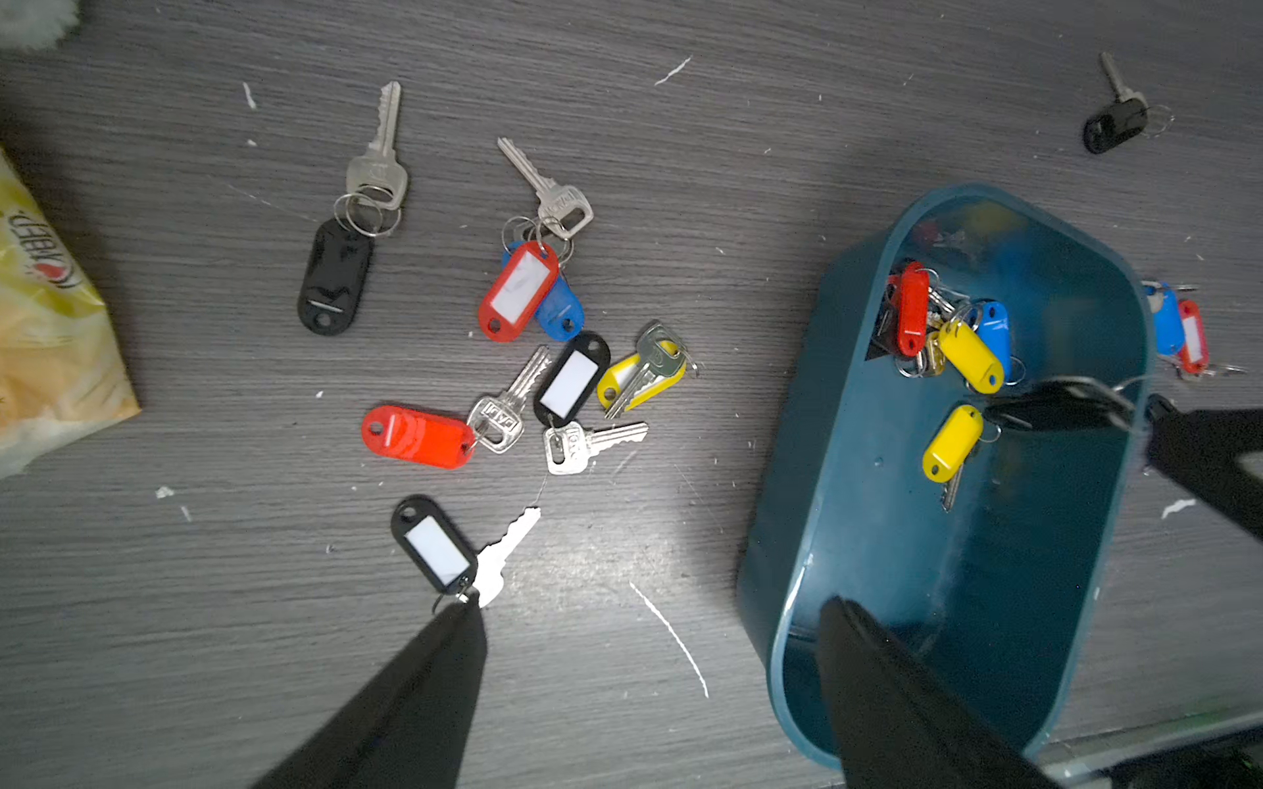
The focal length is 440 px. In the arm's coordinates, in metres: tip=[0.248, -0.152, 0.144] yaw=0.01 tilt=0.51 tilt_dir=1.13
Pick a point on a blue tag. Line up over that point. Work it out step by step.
Blue tag: at (559, 313)
Spot straight below the gripper: (580, 484)
Gap right in the image ≈ -0.010 m
Gap up in the image ≈ 0.079 m
Image right, in the arm's axes = (cos(yaw), sin(yaw)) = (cos(0.01), sin(0.01)) = (1.000, 0.010)
Image up, in the arm's axes = (-sin(yaw), cos(yaw)) = (-0.010, 1.000)
Move = gap right × image right + gap up × image up = -0.010 × (1.000, 0.010) + 0.079 × (-0.010, 1.000) = (-0.011, 0.079) m
Target = tip + move = (0.248, -0.152) + (-0.011, 0.079) = (0.237, -0.073) m
Distance to move = √((-0.011)² + 0.079²) = 0.080 m
Lined up already (within 0.02 m)? 0.080 ≥ 0.02, so no
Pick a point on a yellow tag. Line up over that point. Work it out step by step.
Yellow tag: at (620, 371)
Spot straight below the gripper: (580, 484)
Gap right in the image ≈ 0.021 m
Gap up in the image ≈ 0.054 m
Image right, in the arm's axes = (cos(yaw), sin(yaw)) = (cos(0.01), sin(0.01)) = (1.000, 0.010)
Image up, in the arm's axes = (-sin(yaw), cos(yaw)) = (-0.010, 1.000)
Move = gap right × image right + gap up × image up = 0.021 × (1.000, 0.010) + 0.054 × (-0.010, 1.000) = (0.020, 0.054) m
Target = tip + move = (0.248, -0.152) + (0.020, 0.054) = (0.268, -0.098) m
Distance to move = √(0.020² + 0.054²) = 0.058 m
Lined up already (within 0.02 m)? 0.058 ≥ 0.02, so no
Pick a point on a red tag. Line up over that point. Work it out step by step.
Red tag: at (533, 269)
Spot straight below the gripper: (580, 484)
Gap right in the image ≈ -0.022 m
Gap up in the image ≈ 0.097 m
Image right, in the arm's axes = (cos(yaw), sin(yaw)) = (cos(0.01), sin(0.01)) = (1.000, 0.010)
Image up, in the arm's axes = (-sin(yaw), cos(yaw)) = (-0.010, 1.000)
Move = gap right × image right + gap up × image up = -0.022 × (1.000, 0.010) + 0.097 × (-0.010, 1.000) = (-0.023, 0.097) m
Target = tip + move = (0.248, -0.152) + (-0.023, 0.097) = (0.225, -0.055) m
Distance to move = √((-0.023)² + 0.097²) = 0.100 m
Lined up already (within 0.02 m)? 0.100 ≥ 0.02, so no
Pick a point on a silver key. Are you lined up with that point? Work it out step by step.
Silver key: at (563, 201)
Spot straight below the gripper: (580, 484)
Gap right in the image ≈ -0.008 m
Gap up in the image ≈ 0.130 m
Image right, in the arm's axes = (cos(yaw), sin(yaw)) = (cos(0.01), sin(0.01)) = (1.000, 0.010)
Image up, in the arm's axes = (-sin(yaw), cos(yaw)) = (-0.010, 1.000)
Move = gap right × image right + gap up × image up = -0.008 × (1.000, 0.010) + 0.130 × (-0.010, 1.000) = (-0.009, 0.130) m
Target = tip + move = (0.248, -0.152) + (-0.009, 0.130) = (0.239, -0.022) m
Distance to move = √((-0.009)² + 0.130²) = 0.130 m
Lined up (within 0.02 m)? 0.130 ≥ 0.02, so no
